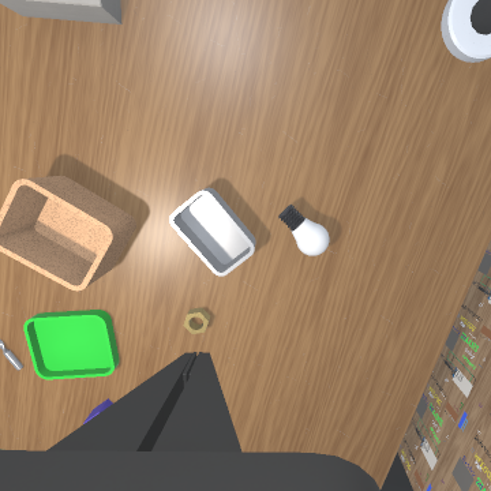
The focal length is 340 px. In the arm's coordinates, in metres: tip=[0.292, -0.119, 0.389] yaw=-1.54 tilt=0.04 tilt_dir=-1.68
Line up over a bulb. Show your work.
Bulb: at (306, 232)
Going straight down, the gripper lands at: (250, 221)
Gap right in the image ≈ 0.073 m
Gap up in the image ≈ -0.007 m
Image right, in the arm's axes = (cos(yaw), sin(yaw)) = (cos(-1.54), sin(-1.54)) = (0.031, -1.000)
Image up, in the arm's axes = (-sin(yaw), cos(yaw)) = (1.000, 0.031)
Move = gap right × image right + gap up × image up = 0.073 × (0.031, -1.000) + (-0.007) × (1.000, 0.031) = (-0.005, -0.073) m
Goal = tip + move = (0.292, -0.119) + (-0.005, -0.073) = (0.287, -0.192) m
Length of the move = √((-0.005)² + (-0.073)²) = 0.073 m
Lined up before moving (within 0.02 m)? 0.073 ≥ 0.02, so no
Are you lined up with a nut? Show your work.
Nut: at (194, 326)
Going straight down, the gripper lands at: (250, 221)
Gap right in the image ≈ -0.087 m
Gap up in the image ≈ -0.152 m
Image right, in the arm's axes = (cos(yaw), sin(yaw)) = (cos(-1.54), sin(-1.54)) = (0.031, -1.000)
Image up, in the arm's axes = (-sin(yaw), cos(yaw)) = (1.000, 0.031)
Move = gap right × image right + gap up × image up = -0.087 × (0.031, -1.000) + (-0.152) × (1.000, 0.031) = (-0.155, 0.082) m
Goal = tip + move = (0.292, -0.119) + (-0.155, 0.082) = (0.137, -0.037) m
Length of the move = √((-0.155)² + 0.082²) = 0.175 m
Lined up (within 0.02 m)? 0.175 ≥ 0.02, so no
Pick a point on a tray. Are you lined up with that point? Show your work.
Tray: at (213, 231)
Going straight down, the gripper lands at: (250, 221)
Gap right in the image ≈ -0.051 m
Gap up in the image ≈ -0.012 m
Image right, in the arm's axes = (cos(yaw), sin(yaw)) = (cos(-1.54), sin(-1.54)) = (0.031, -1.000)
Image up, in the arm's axes = (-sin(yaw), cos(yaw)) = (1.000, 0.031)
Move = gap right × image right + gap up × image up = -0.051 × (0.031, -1.000) + (-0.012) × (1.000, 0.031) = (-0.014, 0.051) m
Goal = tip + move = (0.292, -0.119) + (-0.014, 0.051) = (0.278, -0.068) m
Length of the move = √((-0.014)² + 0.051²) = 0.053 m
Lined up (within 0.02 m)? 0.053 ≥ 0.02, so no
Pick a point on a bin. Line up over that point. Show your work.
Bin: at (62, 231)
Going straight down, the gripper lands at: (250, 221)
Gap right in the image ≈ -0.255 m
Gap up in the image ≈ -0.010 m
Image right, in the arm's axes = (cos(yaw), sin(yaw)) = (cos(-1.54), sin(-1.54)) = (0.031, -1.000)
Image up, in the arm's axes = (-sin(yaw), cos(yaw)) = (1.000, 0.031)
Move = gap right × image right + gap up × image up = -0.255 × (0.031, -1.000) + (-0.010) × (1.000, 0.031) = (-0.018, 0.255) m
Goal = tip + move = (0.292, -0.119) + (-0.018, 0.255) = (0.274, 0.136) m
Length of the move = √((-0.018)² + 0.255²) = 0.256 m
Lined up before moving (within 0.02 m)? 0.256 ≥ 0.02, so no
